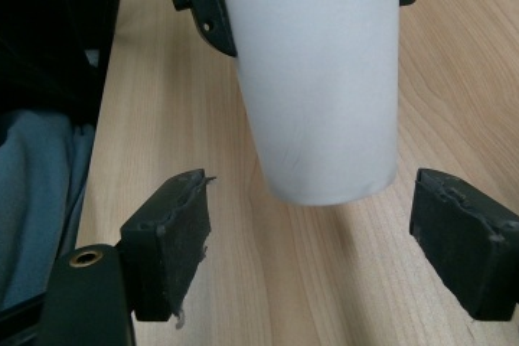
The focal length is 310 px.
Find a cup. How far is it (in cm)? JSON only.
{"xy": [317, 45], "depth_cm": 9.1}
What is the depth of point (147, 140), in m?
0.234
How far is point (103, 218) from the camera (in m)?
0.205
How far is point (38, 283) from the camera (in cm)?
16.3
